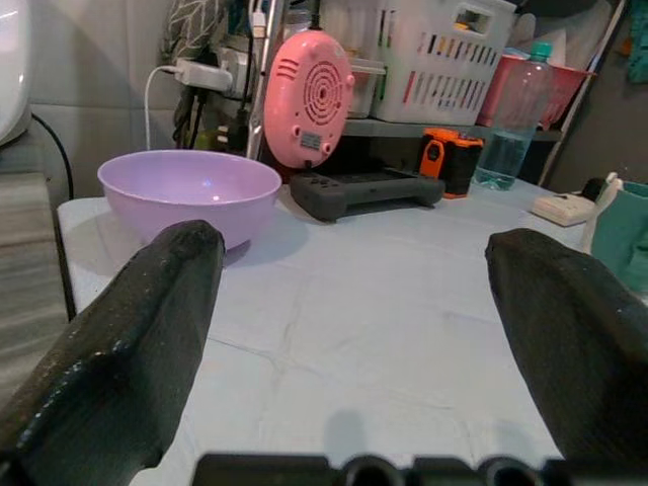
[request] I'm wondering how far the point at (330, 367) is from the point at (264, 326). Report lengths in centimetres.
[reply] 6 centimetres
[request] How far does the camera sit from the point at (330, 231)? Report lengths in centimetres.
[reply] 44 centimetres
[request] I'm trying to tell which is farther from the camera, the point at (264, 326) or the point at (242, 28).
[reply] The point at (242, 28)
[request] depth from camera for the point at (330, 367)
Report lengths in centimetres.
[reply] 25 centimetres
